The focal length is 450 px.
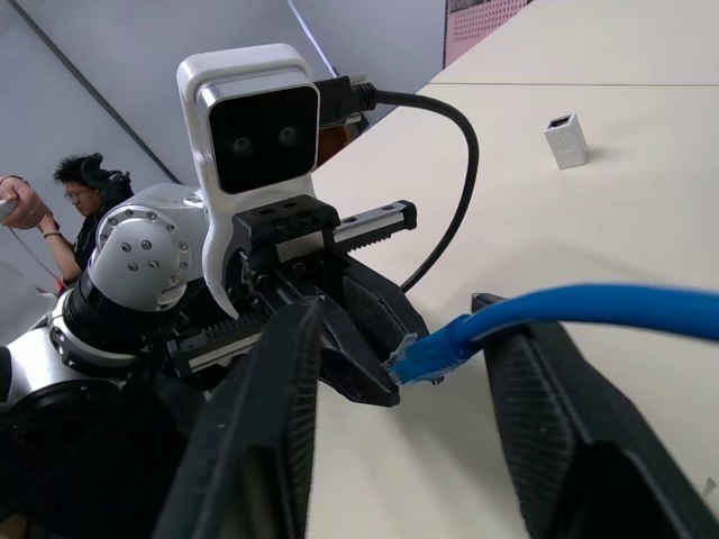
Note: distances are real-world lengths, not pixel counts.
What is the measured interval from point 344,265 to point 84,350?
7.68 inches

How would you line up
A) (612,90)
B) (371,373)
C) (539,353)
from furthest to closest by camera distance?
(612,90) > (371,373) > (539,353)

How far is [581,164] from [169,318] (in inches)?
11.76

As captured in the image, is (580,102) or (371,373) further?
(580,102)

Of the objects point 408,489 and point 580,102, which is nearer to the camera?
point 408,489

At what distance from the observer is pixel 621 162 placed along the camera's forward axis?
295 millimetres

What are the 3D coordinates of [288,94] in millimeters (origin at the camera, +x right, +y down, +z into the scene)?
(-23, -60, 148)

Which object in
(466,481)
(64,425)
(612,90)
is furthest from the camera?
(612,90)

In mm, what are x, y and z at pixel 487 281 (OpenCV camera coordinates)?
(83, 6, 282)

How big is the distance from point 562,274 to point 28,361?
1.057 ft

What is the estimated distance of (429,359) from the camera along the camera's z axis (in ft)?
0.310

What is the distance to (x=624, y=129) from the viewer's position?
318 millimetres

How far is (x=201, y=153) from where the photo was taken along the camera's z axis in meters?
0.151

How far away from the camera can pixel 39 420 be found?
0.847 feet

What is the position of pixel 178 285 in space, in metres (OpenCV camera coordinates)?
(-0.100, 0.007, 0.249)

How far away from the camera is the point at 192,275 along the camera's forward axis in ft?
0.810

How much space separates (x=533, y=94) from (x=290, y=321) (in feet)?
1.456

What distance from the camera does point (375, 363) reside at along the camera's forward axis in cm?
10.7

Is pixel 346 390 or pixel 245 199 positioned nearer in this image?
pixel 346 390

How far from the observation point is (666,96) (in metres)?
0.318

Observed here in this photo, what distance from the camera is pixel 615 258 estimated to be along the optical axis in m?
0.241

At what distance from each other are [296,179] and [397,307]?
3.02 inches

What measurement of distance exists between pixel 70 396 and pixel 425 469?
212 millimetres
